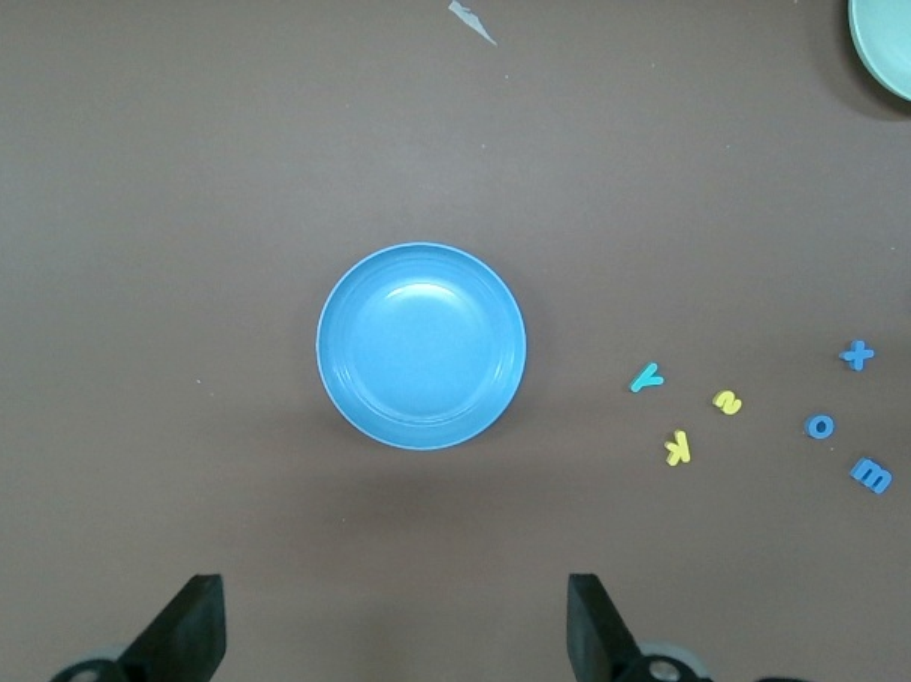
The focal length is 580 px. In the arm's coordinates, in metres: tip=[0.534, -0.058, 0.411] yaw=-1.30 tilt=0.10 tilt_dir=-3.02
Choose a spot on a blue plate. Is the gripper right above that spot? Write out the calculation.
Blue plate: at (421, 341)
Where the gripper would land: (430, 353)
Gap right in the image ≈ -0.008 m
Gap up in the image ≈ 0.012 m
Image right, in the arm's axes = (cos(yaw), sin(yaw)) = (cos(-1.30), sin(-1.30)) = (0.267, -0.964)
Image up, in the arm's axes = (-sin(yaw), cos(yaw)) = (0.964, 0.267)
Move = gap right · image right + gap up · image up = -0.008 · (0.267, -0.964) + 0.012 · (0.964, 0.267) = (0.009, 0.011) m
Target = tip + move = (0.534, -0.058) + (0.009, 0.011) = (0.543, -0.047) m
Distance to move = √(0.009² + 0.011²) = 0.014 m
Lined up (within 0.02 m)? 0.014 < 0.02, so yes
